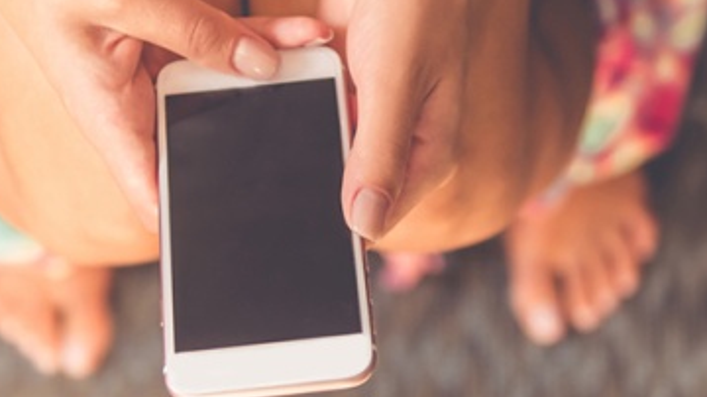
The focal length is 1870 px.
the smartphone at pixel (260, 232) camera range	69 cm
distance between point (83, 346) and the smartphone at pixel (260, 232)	27 cm
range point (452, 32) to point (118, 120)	13 cm
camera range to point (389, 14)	69 cm
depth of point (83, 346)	92 cm
